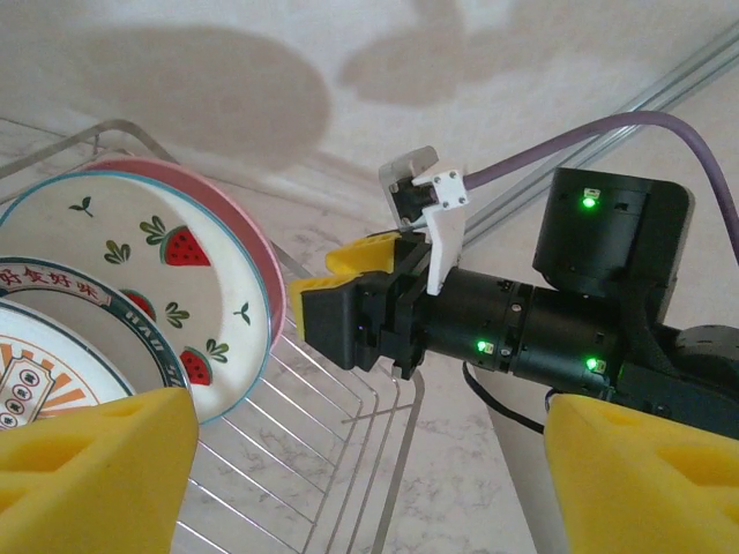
To reach the fruit plate at (124, 227), the rack at (298, 472) would have to move horizontally in the image, toward the left.
Along the camera's depth axis, the rack at (298, 472) relative to the fruit plate at (124, 227) is farther.
The answer for where the rack at (298, 472) is vertically in the image relative to the fruit plate at (124, 227) is down.
